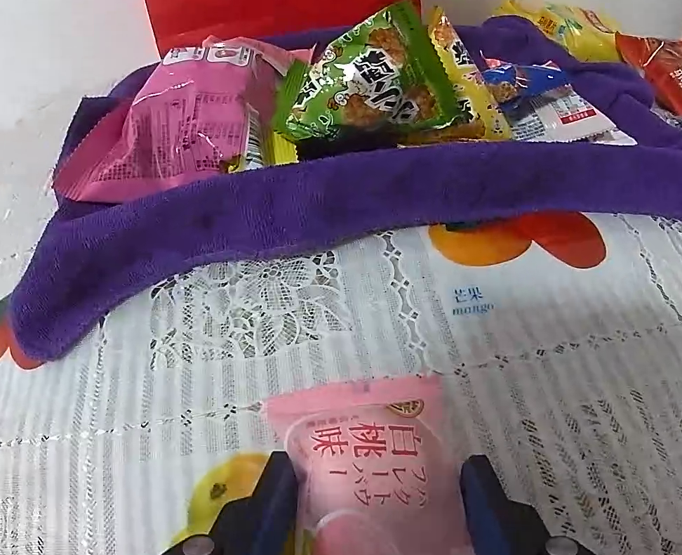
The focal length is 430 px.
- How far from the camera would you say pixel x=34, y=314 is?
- 5.8 inches.
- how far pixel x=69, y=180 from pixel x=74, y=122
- 2.6 inches.
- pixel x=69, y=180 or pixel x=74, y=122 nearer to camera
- Pixel x=69, y=180.
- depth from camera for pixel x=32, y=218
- 9.0 inches.
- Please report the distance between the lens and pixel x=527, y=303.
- 6.1 inches.
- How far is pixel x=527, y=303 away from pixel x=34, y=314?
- 7.9 inches.
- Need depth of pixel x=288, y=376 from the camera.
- 5.5 inches.
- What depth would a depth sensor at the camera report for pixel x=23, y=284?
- 5.8 inches.
